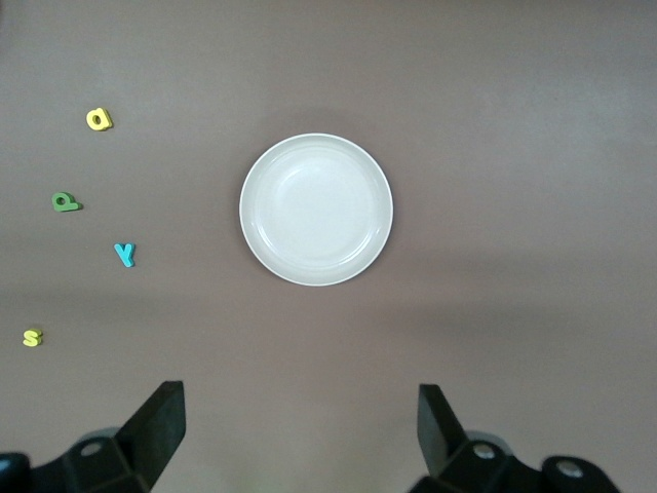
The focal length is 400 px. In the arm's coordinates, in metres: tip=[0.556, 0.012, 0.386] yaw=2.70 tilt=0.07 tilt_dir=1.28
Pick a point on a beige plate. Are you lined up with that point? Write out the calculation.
Beige plate: pixel (316, 209)
Going straight down, the gripper lands at: (317, 240)
Error right in the image ≈ 0.001 m
Error up in the image ≈ 0.043 m
Image right, in the arm's axes = (cos(yaw), sin(yaw)) = (cos(2.70), sin(2.70)) = (-0.904, 0.427)
Image up, in the arm's axes = (-sin(yaw), cos(yaw)) = (-0.427, -0.904)
Move = error right × image right + error up × image up = 0.001 × (-0.904, 0.427) + 0.043 × (-0.427, -0.904) = (-0.019, -0.038) m
Goal = tip + move = (0.556, 0.012) + (-0.019, -0.038) = (0.537, -0.026) m
Length of the move = √((-0.019)² + (-0.038)²) = 0.042 m
Lined up (within 0.02 m)? 0.042 ≥ 0.02, so no
